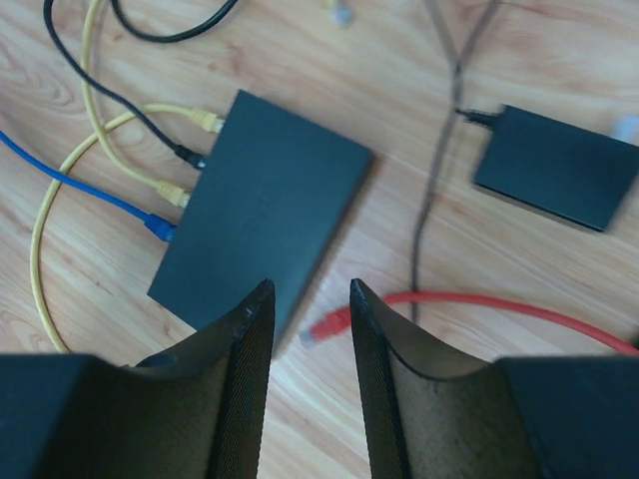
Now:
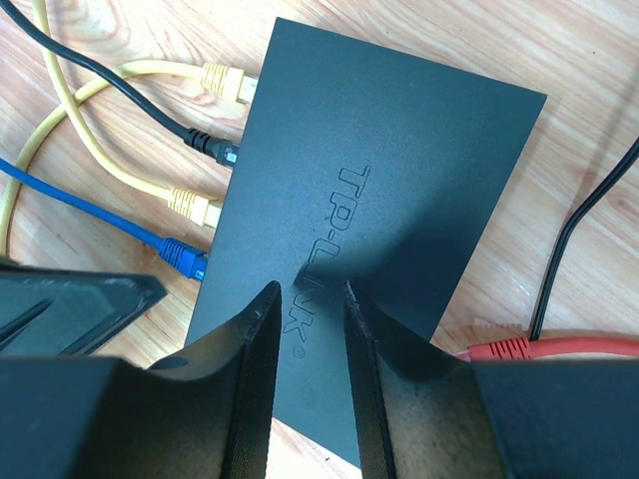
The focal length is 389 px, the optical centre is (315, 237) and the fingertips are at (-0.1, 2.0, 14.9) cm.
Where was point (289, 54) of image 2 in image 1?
[243, 110]
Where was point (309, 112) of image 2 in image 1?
[250, 145]
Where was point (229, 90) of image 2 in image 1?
[206, 125]
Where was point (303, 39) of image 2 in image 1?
[252, 103]
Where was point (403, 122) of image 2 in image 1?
[301, 156]
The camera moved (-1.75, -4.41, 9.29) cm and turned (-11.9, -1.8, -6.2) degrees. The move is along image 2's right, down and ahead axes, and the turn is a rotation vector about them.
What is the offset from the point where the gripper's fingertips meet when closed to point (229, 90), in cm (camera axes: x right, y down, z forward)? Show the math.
Same point in image 1: (206, 125)
Lens distortion: too large to triangulate
Depth by eye: about 17.1 cm
Right of the camera = (x - centre x) * depth / focal length = (229 - 315) * 17.1 / 389 = -3.8 cm
Down from the camera = (y - centre y) * depth / focal length = (90 - 237) * 17.1 / 389 = -6.5 cm
Offset = (right, down, depth) - fingertips = (-3.8, -6.5, 17.1) - (-0.1, 2.0, 14.9) = (-3.7, -8.5, 2.2) cm
Would the fingertips close on that exact spot? no
